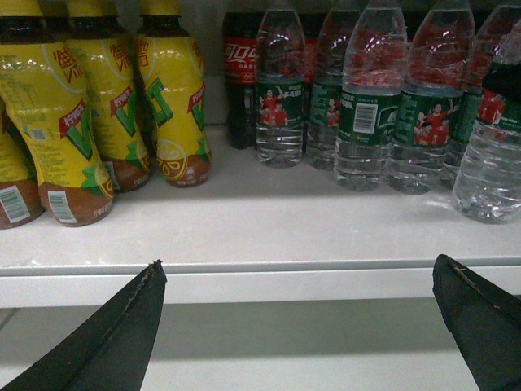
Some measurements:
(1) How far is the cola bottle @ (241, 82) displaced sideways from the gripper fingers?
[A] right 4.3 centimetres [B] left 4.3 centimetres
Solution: [B]
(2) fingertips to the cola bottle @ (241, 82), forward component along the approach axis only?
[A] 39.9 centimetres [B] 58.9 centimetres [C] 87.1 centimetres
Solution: [A]
